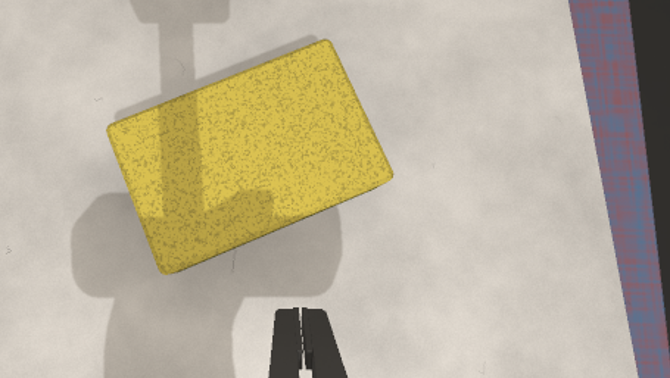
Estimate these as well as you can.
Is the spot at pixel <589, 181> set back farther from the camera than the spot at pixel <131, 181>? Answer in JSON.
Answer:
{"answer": true}
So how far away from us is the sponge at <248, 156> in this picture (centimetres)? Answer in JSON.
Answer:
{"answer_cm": 22.4}
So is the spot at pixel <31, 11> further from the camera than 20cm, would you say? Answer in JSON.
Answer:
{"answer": true}
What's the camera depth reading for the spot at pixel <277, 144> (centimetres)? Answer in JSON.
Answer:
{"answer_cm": 22.7}
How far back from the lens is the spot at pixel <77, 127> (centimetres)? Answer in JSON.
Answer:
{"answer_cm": 24.4}
